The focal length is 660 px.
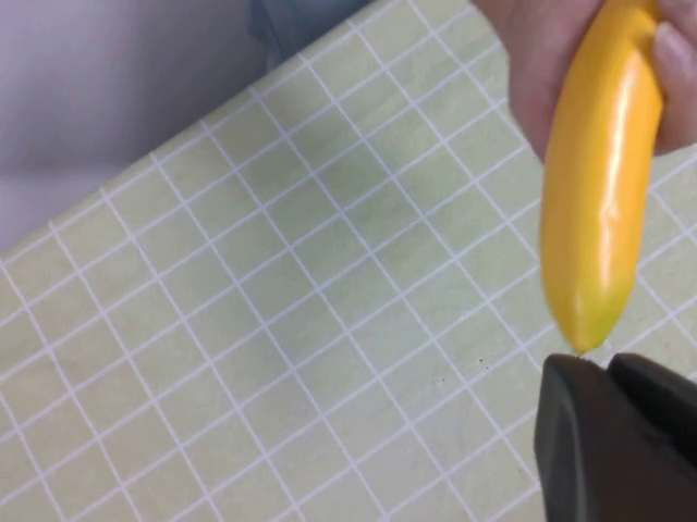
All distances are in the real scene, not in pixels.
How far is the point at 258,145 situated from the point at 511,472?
12.21 inches

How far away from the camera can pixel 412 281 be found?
1.600ft

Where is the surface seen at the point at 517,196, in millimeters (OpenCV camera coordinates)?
(129, -59, 493)

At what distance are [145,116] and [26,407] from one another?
293 millimetres

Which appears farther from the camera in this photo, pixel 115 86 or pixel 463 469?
pixel 115 86

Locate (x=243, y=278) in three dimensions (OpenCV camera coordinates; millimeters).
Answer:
(-77, 2, 505)

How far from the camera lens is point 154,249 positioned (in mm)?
519

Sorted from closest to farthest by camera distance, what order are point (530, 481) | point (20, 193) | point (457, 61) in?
point (530, 481) → point (457, 61) → point (20, 193)

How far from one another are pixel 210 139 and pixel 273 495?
28.0 cm

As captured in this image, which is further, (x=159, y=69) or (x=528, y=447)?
(x=159, y=69)

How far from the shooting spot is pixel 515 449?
0.450m

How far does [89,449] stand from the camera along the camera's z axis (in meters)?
0.485

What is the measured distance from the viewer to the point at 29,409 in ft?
1.636

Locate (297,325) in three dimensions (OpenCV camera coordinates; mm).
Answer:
(-35, 37, 490)

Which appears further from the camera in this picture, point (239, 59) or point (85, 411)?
point (239, 59)

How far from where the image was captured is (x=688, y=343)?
17.84 inches

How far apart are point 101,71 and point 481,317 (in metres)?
0.410

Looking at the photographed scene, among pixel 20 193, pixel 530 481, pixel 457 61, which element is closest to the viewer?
pixel 530 481

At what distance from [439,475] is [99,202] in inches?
13.24

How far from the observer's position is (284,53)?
1.903 ft

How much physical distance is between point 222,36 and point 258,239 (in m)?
0.240

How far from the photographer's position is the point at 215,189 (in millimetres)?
525

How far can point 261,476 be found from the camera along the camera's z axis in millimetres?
466
